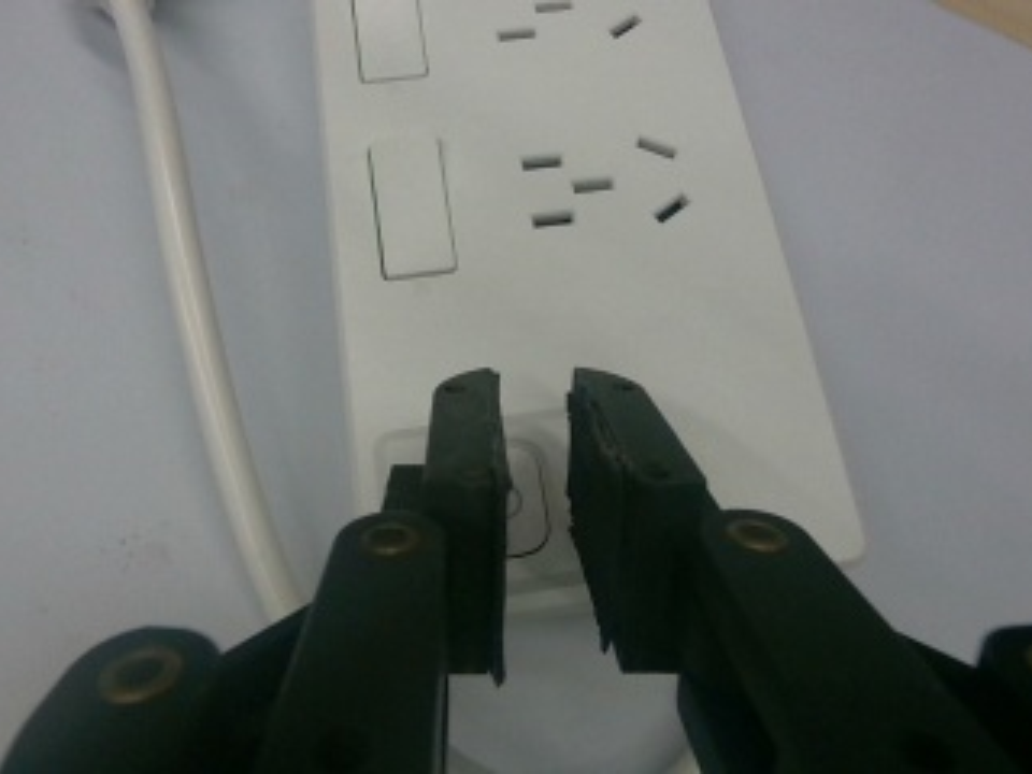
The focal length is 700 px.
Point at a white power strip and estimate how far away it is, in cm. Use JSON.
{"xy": [556, 237], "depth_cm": 13.1}
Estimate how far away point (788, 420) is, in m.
0.121
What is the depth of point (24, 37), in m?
0.174
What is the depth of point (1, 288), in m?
0.154
